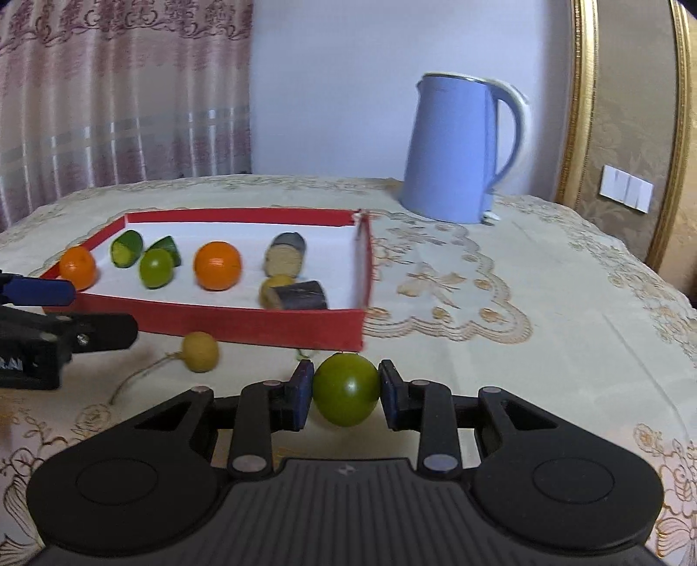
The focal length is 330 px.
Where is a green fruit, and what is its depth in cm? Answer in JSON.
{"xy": [346, 394], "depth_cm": 12.6}
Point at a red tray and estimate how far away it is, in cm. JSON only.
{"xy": [244, 320], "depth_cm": 20.0}
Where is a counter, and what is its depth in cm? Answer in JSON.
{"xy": [545, 305], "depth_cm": 27.8}
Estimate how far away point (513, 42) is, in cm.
67.5
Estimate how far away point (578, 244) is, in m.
0.44
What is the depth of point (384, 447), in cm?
15.3
